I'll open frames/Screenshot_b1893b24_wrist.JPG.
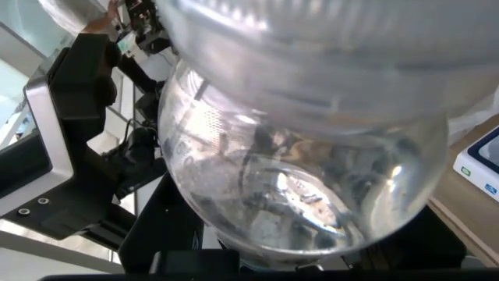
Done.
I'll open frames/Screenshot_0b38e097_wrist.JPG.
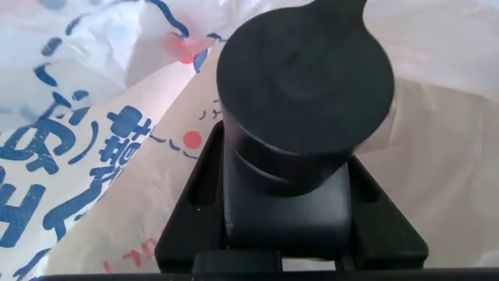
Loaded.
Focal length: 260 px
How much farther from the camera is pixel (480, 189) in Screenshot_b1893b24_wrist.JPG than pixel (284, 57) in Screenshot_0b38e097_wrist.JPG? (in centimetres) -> 42 cm
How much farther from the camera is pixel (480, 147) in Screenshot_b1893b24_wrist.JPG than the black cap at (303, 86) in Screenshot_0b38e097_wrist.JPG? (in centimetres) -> 40 cm
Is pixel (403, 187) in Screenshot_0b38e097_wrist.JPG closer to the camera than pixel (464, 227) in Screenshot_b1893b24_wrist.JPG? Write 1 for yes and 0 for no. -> 1
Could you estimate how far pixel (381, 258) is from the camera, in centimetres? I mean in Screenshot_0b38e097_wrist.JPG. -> 7 cm
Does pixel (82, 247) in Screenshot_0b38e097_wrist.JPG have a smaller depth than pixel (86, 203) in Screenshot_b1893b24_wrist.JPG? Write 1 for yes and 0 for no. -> 1
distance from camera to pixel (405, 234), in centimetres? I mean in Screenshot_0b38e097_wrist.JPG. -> 7 cm
